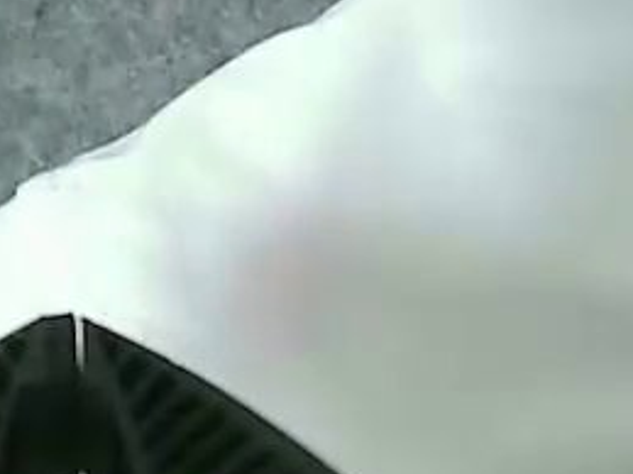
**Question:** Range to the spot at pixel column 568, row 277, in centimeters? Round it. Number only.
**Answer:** 19

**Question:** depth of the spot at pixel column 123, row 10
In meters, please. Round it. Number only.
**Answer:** 0.24

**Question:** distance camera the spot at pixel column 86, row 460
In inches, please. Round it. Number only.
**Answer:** 5

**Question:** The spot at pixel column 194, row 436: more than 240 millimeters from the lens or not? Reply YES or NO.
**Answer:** NO

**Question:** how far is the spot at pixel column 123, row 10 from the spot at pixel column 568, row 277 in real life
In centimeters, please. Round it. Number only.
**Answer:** 11

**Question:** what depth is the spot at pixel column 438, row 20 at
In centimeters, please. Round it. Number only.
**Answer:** 21

